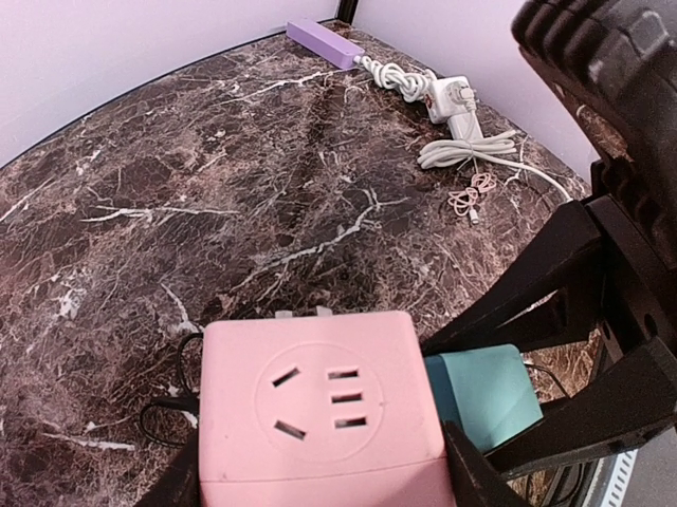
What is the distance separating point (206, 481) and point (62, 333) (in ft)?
0.919

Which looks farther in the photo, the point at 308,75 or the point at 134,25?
the point at 308,75

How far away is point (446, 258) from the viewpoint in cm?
38.0

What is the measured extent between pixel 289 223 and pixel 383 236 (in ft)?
0.325

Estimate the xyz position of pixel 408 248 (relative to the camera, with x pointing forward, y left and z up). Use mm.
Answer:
(377, -84, 7)

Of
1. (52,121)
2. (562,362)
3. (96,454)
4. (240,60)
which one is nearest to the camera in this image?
(96,454)

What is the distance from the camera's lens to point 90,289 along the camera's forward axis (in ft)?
0.923

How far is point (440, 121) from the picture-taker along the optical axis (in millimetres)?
502

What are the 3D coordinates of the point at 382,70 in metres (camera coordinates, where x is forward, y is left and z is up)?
(0.514, -0.083, 0.289)

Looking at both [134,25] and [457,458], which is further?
[134,25]

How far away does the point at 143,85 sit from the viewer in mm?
459

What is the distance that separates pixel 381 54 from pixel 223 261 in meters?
0.524

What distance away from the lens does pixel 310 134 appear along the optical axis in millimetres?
442

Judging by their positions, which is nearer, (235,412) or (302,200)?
(235,412)

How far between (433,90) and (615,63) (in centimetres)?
50.1

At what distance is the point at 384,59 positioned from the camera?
0.607 m

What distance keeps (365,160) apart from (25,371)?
43.3cm

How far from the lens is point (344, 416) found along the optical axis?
79 mm

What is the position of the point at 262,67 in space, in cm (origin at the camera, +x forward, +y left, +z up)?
(51.4, 10.5, 29.6)

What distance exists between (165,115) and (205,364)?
430 mm

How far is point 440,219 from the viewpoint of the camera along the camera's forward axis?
411 mm

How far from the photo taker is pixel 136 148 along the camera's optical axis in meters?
0.377

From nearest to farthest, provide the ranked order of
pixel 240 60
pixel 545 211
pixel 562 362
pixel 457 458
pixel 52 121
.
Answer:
1. pixel 457 458
2. pixel 562 362
3. pixel 52 121
4. pixel 545 211
5. pixel 240 60
